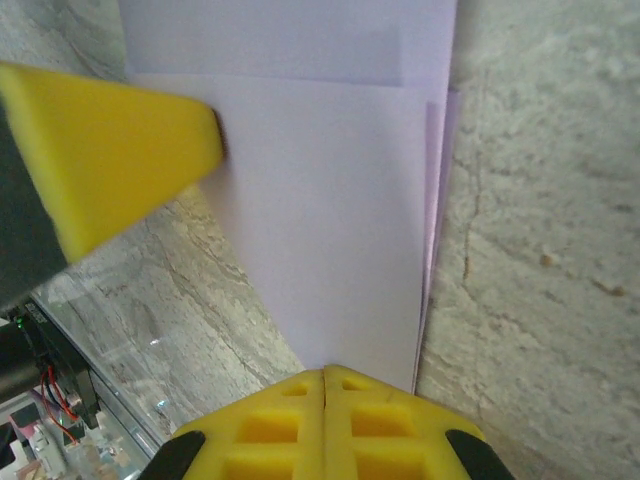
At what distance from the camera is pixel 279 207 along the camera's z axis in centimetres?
8.7

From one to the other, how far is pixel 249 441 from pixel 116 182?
2.16 inches

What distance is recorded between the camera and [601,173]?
0.046 metres

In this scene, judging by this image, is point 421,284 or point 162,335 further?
point 162,335

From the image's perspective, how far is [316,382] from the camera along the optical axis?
3.25 inches

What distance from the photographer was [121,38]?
0.110m

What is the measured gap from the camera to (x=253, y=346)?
115 millimetres

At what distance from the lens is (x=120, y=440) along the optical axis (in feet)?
0.959

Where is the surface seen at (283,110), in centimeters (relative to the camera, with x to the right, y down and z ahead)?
(-0.7, -2.6, 7.7)

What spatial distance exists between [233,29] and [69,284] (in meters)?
0.232

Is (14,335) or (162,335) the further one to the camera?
(14,335)

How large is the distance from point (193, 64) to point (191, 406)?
13.8cm

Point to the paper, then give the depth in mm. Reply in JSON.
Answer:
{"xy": [330, 220], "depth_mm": 78}

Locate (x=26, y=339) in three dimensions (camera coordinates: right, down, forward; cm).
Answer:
(-25.3, 8.5, 33.2)

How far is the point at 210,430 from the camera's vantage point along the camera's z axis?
2.55 inches

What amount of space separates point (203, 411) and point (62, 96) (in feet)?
0.434

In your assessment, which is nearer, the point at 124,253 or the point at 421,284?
the point at 421,284

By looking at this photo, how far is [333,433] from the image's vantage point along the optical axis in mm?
63
